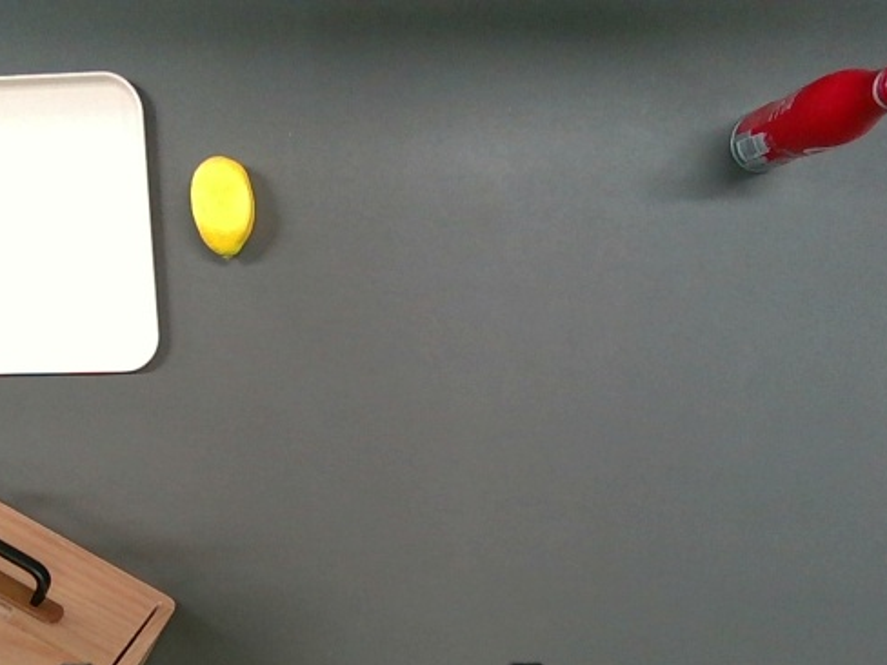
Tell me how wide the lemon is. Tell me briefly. About 54 mm across.
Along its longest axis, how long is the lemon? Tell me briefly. Best guess, 84 mm.
